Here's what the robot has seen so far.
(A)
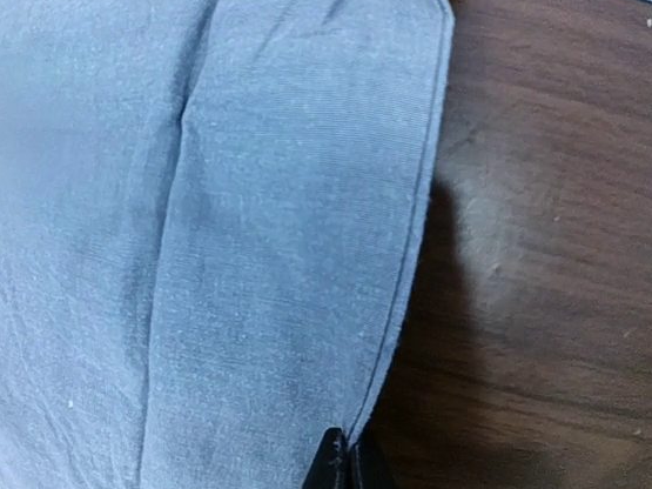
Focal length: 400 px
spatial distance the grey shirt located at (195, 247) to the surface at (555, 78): 106 millimeters
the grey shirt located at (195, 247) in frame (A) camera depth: 102 millimeters
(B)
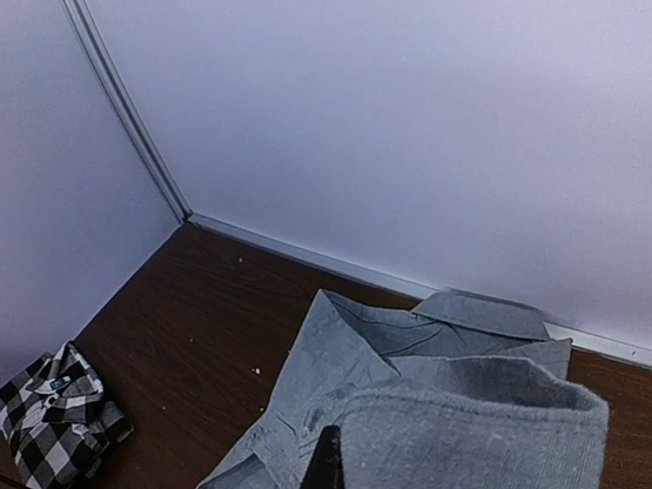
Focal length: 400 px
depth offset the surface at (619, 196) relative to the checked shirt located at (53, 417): -148 millimeters
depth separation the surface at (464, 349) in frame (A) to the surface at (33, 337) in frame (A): 29 millimeters
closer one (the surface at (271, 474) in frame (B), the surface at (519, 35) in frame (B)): the surface at (519, 35) in frame (B)
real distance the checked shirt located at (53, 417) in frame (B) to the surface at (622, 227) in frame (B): 715 millimeters
